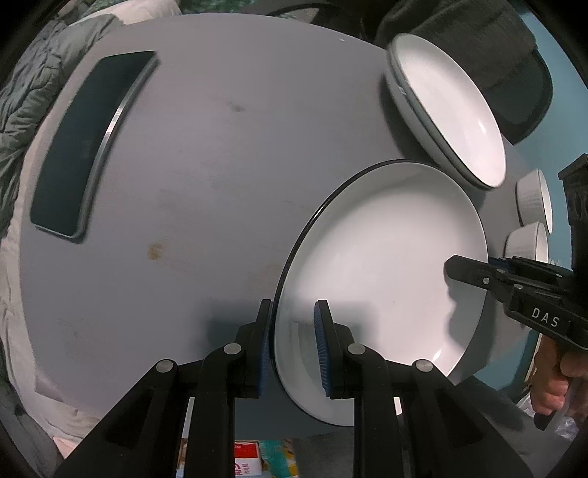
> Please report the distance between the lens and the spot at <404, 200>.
Looks like 12.5 centimeters.
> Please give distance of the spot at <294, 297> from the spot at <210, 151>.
It comes to 9.6 centimeters.
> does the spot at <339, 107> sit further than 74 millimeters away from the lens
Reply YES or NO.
YES
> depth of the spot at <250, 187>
The spot at <250, 187> sits about 12.4 centimeters away.
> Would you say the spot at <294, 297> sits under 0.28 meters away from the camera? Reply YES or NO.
YES
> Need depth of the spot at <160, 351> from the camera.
It's about 10.7 centimeters away.
